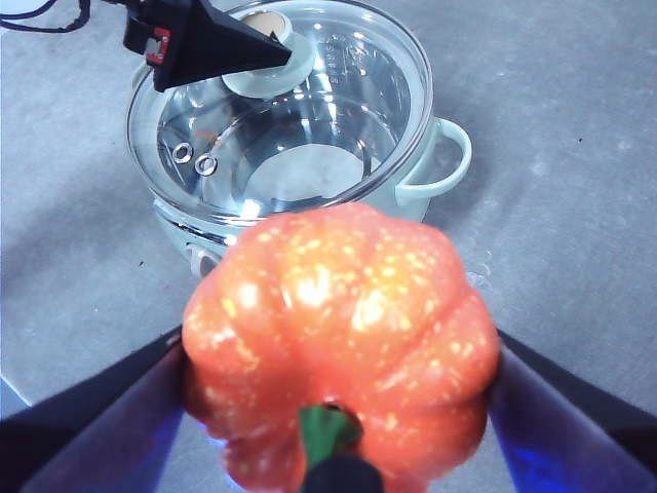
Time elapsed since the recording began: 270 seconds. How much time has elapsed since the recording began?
270 seconds

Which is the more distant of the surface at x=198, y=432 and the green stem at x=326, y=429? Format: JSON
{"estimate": "surface at x=198, y=432"}

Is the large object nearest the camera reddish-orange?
Yes, the large object nearest the camera is reddish-orange.

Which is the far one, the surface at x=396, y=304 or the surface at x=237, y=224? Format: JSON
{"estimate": "surface at x=237, y=224"}

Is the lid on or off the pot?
The lid is on the pot.

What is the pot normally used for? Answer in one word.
Cooking

